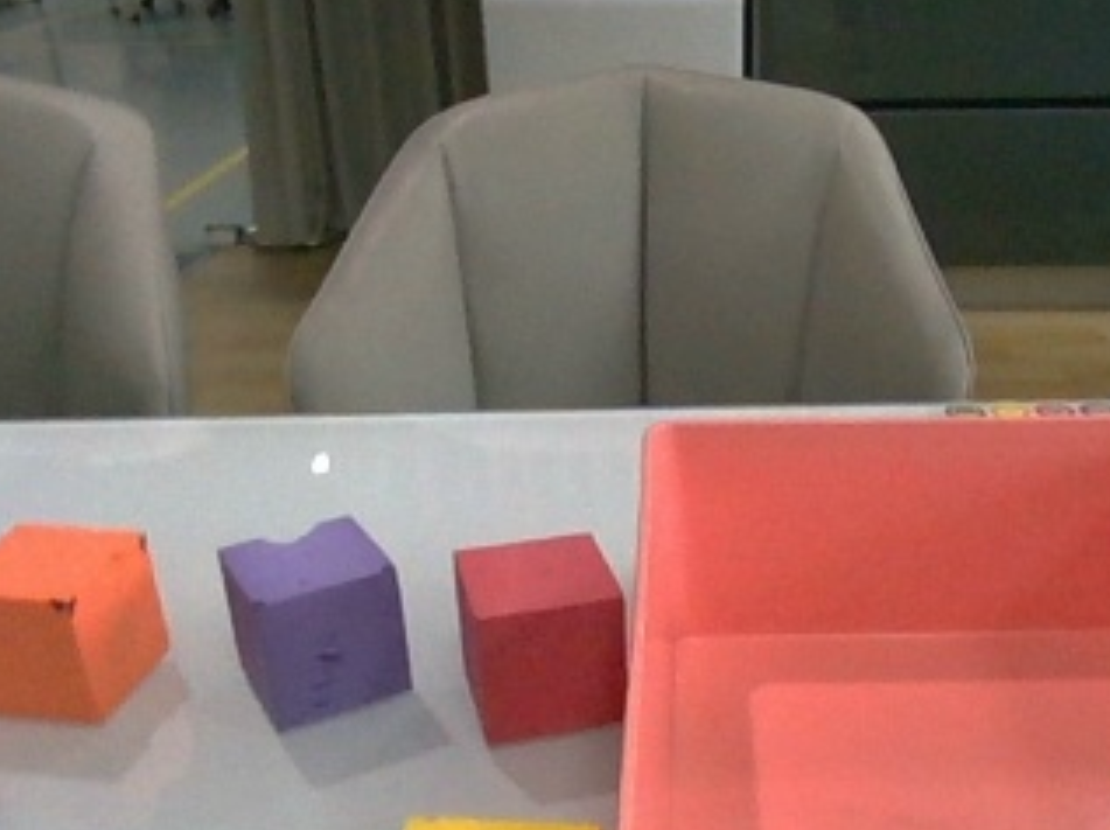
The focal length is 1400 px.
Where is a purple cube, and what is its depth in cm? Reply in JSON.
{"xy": [320, 628], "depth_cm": 56.3}
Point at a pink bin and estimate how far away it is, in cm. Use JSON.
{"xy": [1052, 782], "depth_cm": 53.5}
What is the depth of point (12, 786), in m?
0.552
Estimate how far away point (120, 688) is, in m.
0.598
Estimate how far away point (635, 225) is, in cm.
106.4
